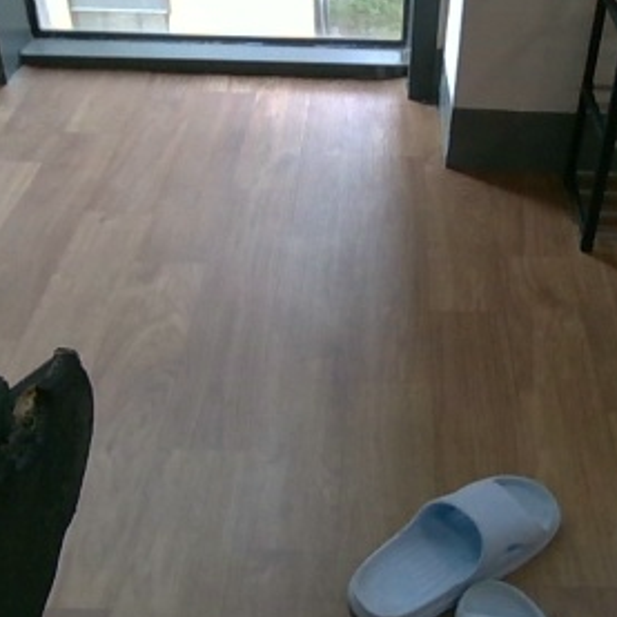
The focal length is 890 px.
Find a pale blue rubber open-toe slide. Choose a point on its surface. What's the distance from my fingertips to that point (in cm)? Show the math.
Where the fingertips would meet: pixel (442, 382), depth ≈ 10.2 cm
Pale blue rubber open-toe slide: pixel (477, 533), depth ≈ 79.3 cm
Forward = object depth - fingertip depth = 79.3 - 10.2 = 69.1 cm
Right of the fingertips ≈ 9.2 cm
Down from the fingertips ≈ 28.1 cm
Total distance = √(forward² + right² + down²) = √(69.1² + 9.2² + 28.1²) = 75.2 cm
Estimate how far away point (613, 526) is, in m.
0.84
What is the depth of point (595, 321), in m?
1.09
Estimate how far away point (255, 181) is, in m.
1.38
